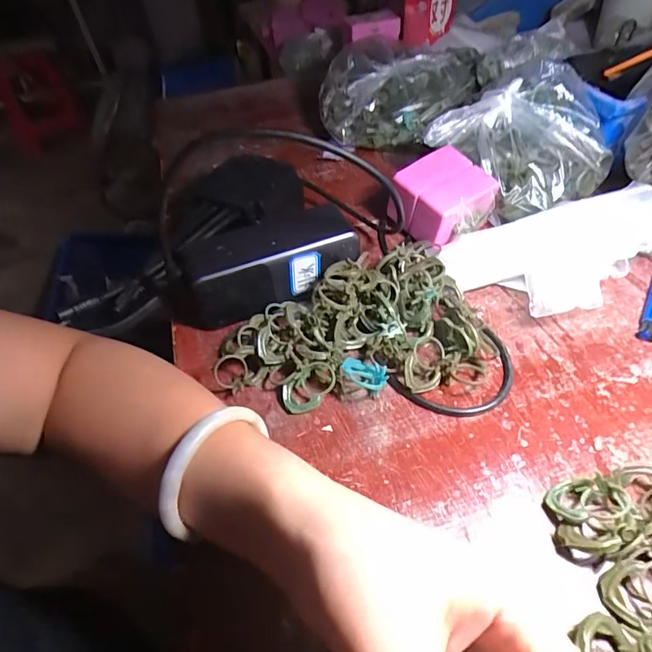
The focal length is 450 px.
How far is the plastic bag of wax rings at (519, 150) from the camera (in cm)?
40.0
